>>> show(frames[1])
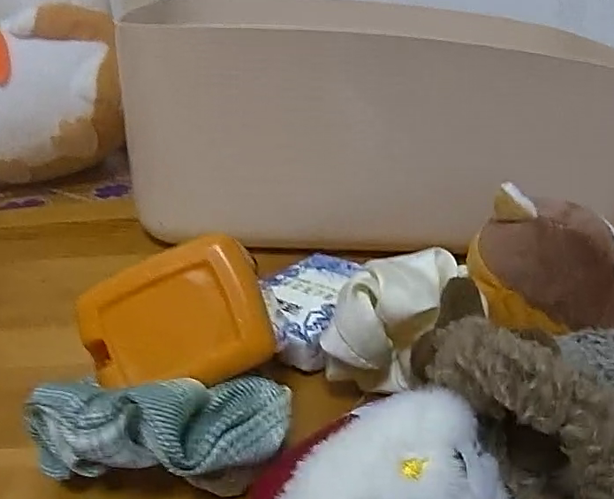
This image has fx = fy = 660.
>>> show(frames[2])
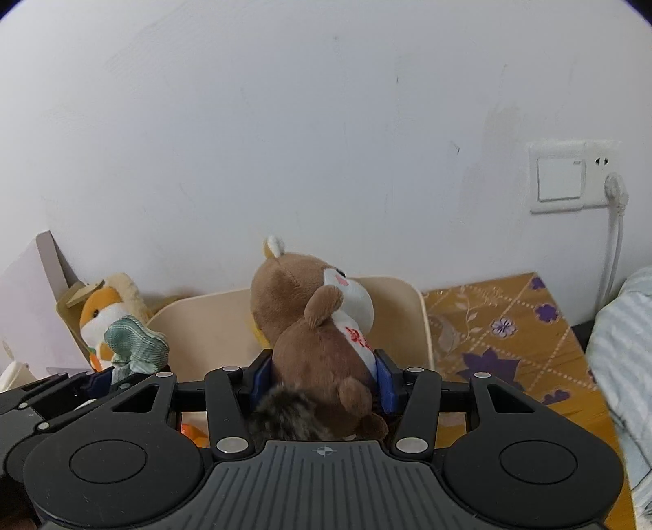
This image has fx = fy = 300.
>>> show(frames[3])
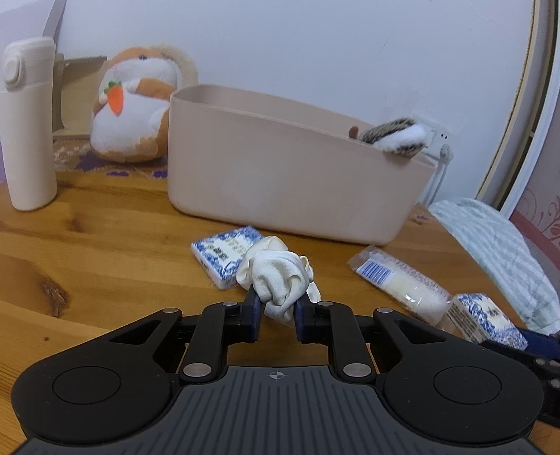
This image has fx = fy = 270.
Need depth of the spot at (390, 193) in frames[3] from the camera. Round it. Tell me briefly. Close to 26 cm.
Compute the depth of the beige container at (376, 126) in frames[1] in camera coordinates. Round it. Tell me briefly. I'd say 31 cm.
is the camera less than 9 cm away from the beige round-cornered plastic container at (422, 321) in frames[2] No
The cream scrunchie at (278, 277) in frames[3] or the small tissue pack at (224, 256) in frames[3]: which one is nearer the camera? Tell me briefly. Should be the cream scrunchie.
